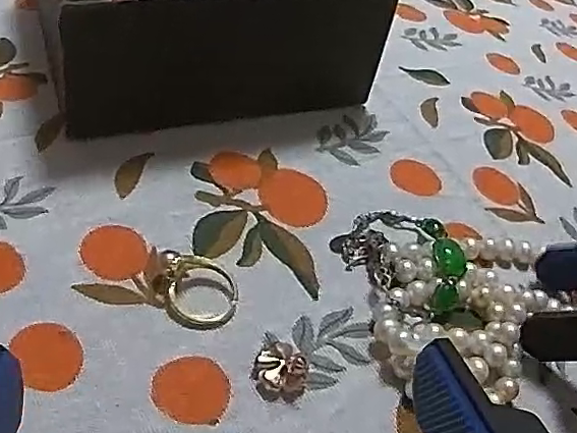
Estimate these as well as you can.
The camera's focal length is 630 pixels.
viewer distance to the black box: 21 cm
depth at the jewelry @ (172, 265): 19 cm
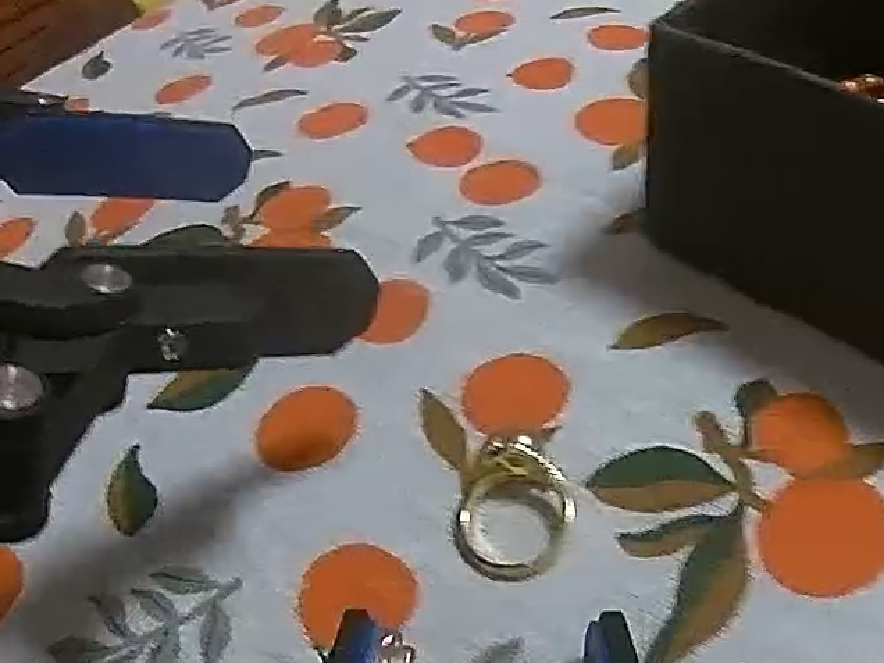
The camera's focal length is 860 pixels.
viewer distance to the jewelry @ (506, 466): 16 cm
